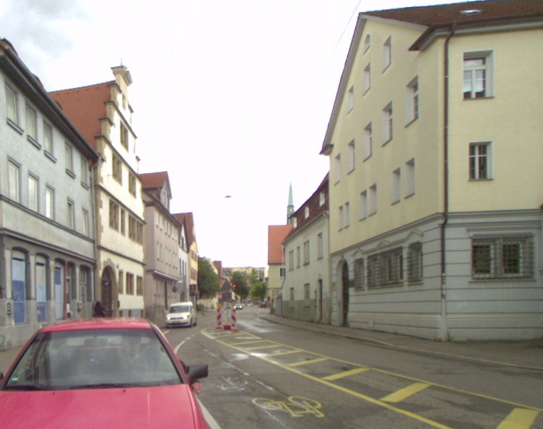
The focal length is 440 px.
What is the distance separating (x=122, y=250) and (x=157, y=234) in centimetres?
1030

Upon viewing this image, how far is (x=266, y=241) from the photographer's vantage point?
6581cm

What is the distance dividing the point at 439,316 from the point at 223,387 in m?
11.7

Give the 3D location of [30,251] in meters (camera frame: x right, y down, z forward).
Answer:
(-8.56, 1.07, 14.28)

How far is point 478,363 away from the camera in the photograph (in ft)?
43.7

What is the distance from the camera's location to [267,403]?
278 inches

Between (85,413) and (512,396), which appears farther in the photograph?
(512,396)

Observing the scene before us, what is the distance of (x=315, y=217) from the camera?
3394 centimetres

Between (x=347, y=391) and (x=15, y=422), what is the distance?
6.80 m

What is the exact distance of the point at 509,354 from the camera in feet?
48.7

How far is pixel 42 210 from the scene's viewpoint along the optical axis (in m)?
16.1

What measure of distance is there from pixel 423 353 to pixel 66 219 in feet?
48.5

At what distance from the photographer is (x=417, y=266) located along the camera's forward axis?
19.8 m

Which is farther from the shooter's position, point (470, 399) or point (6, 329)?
point (6, 329)

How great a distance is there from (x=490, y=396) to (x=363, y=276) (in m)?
17.1

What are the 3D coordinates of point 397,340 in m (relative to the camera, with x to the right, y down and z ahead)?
(4.58, 4.91, 18.39)

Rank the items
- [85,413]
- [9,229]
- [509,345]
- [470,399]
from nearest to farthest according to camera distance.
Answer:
[85,413] < [470,399] < [9,229] < [509,345]

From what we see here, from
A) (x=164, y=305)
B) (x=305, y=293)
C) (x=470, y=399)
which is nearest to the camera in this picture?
(x=470, y=399)

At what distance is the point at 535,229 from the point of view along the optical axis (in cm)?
1865

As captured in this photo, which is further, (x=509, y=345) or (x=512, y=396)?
(x=509, y=345)

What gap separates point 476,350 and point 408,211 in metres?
6.50

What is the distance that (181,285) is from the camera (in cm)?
4505

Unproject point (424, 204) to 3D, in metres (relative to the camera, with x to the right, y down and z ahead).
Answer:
(5.26, -0.17, 19.20)
